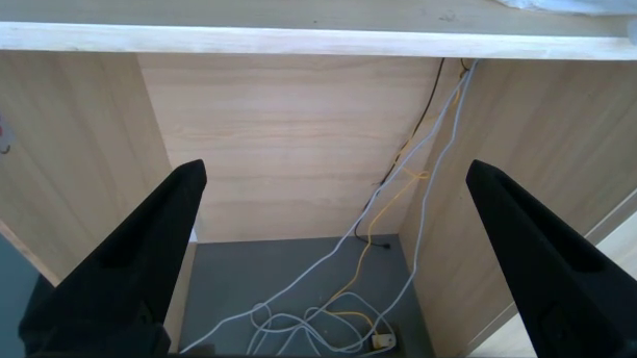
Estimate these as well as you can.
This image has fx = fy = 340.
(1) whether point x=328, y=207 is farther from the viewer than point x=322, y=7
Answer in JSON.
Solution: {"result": true}
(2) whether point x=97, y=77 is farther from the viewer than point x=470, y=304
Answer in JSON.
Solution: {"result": false}
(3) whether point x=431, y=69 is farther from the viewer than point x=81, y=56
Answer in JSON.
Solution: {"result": true}
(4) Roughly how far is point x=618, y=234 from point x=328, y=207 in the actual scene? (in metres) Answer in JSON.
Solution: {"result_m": 0.695}
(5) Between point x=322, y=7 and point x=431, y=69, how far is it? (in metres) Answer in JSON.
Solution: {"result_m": 0.564}
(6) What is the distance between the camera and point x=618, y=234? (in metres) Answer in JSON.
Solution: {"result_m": 0.476}
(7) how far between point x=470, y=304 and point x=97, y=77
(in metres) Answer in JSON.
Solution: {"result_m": 0.860}
